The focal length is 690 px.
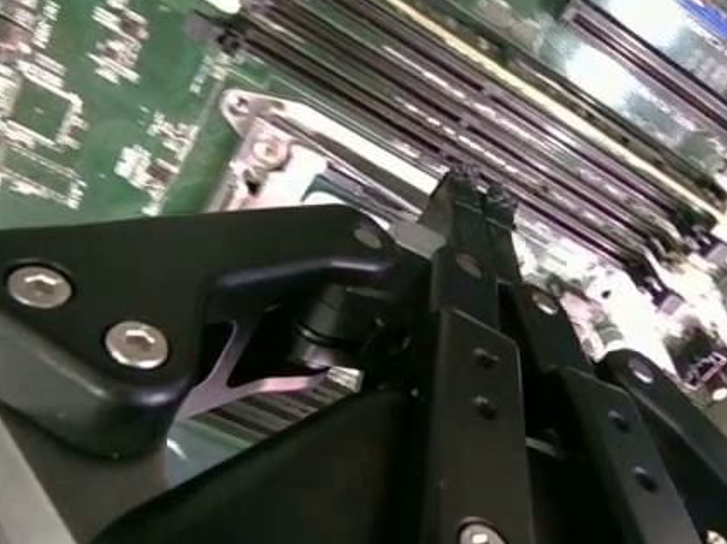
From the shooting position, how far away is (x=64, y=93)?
188mm

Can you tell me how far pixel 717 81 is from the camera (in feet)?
0.580

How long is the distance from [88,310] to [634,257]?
0.169 m

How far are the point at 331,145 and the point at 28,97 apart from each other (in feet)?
0.270

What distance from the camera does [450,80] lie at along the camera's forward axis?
17.7 centimetres

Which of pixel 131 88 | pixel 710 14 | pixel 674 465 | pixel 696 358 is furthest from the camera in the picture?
pixel 696 358

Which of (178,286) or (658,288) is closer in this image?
(178,286)

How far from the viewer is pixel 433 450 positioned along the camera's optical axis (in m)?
0.072

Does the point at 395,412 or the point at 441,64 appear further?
the point at 441,64

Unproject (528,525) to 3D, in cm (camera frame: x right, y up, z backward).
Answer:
(1.6, -2.5, -6.7)

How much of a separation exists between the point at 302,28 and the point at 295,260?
0.093 meters

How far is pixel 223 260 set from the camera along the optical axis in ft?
0.303

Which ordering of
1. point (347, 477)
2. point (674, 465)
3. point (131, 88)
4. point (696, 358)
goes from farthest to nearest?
point (696, 358), point (131, 88), point (674, 465), point (347, 477)

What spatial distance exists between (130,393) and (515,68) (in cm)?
14.1

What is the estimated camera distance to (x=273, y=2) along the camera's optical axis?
0.168m

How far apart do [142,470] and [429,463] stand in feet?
0.099

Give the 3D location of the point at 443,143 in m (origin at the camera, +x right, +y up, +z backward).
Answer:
(0.022, 0.035, -0.186)

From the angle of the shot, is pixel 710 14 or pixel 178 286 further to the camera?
pixel 710 14

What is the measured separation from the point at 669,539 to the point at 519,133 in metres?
0.133

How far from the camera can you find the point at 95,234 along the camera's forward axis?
8.6 centimetres

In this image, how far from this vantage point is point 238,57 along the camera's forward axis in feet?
0.591

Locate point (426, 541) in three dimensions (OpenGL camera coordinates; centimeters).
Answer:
(0.6, -2.4, -6.1)

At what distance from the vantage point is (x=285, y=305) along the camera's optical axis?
0.105 m
